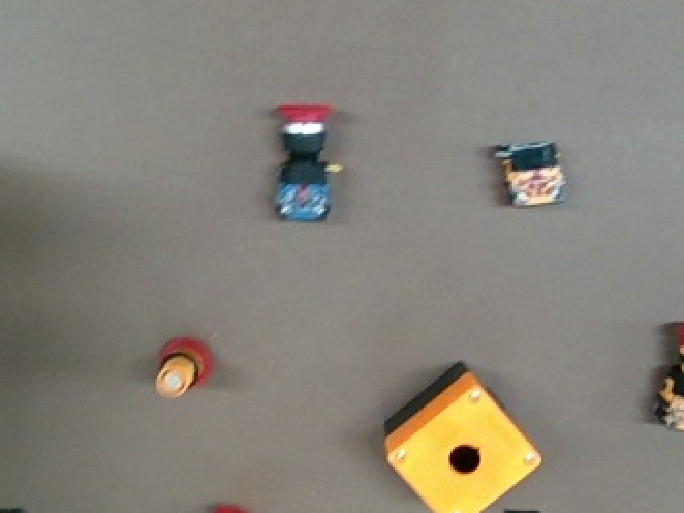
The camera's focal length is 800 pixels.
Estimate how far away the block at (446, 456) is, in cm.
53.3
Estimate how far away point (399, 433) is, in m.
0.55
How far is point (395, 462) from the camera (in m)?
0.54
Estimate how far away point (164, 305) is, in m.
0.58
